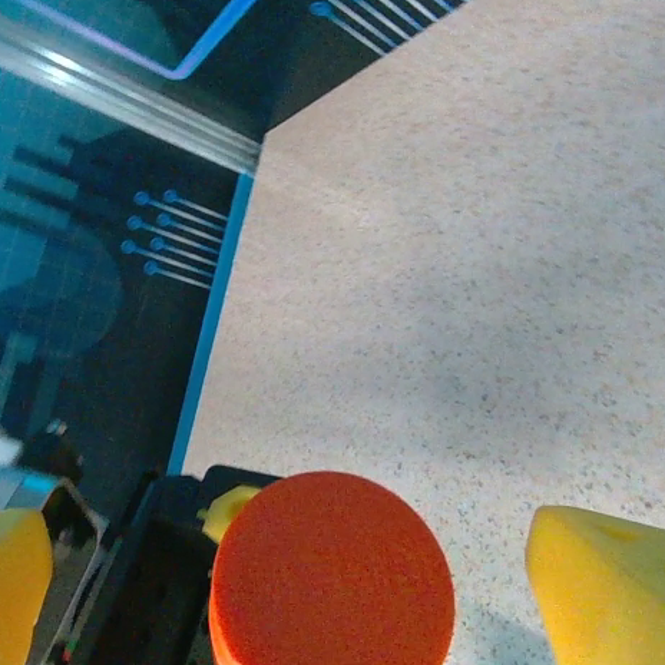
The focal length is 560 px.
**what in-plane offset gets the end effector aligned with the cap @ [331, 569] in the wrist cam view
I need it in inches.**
0.4 inches right, 0.8 inches down

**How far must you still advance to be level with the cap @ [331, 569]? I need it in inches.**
0.4 inches

